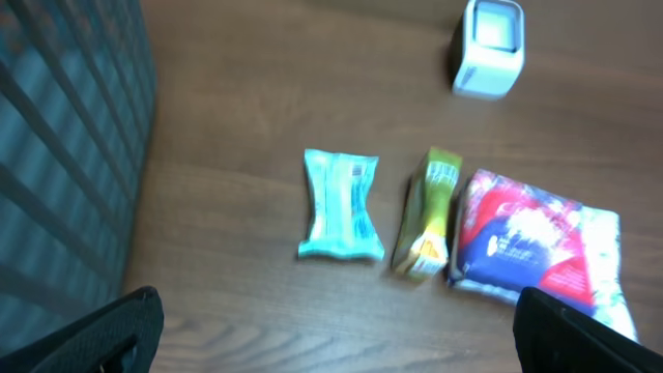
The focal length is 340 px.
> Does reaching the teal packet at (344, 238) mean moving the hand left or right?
Hmm, right.
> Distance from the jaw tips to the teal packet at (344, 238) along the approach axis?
Around 20.9 centimetres to go.
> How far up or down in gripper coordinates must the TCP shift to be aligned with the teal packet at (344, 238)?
Move the gripper 12.2 centimetres down.
